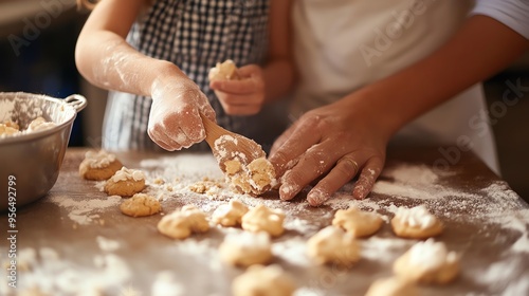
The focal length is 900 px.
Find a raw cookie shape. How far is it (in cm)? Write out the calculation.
Pixel: (427, 263)
Edge pixels: (394, 264), (458, 262)
Span in the image = sqrt((458 - 394)^2 + (264 - 262)^2) = 64 px
Physical span ≈ 6.0 cm
Depth = focal length * physical span / span in the image = 900 * 6.0 / 64 = 84.4 cm
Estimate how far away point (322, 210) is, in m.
0.968
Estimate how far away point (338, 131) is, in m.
1.048
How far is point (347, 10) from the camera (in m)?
1.192
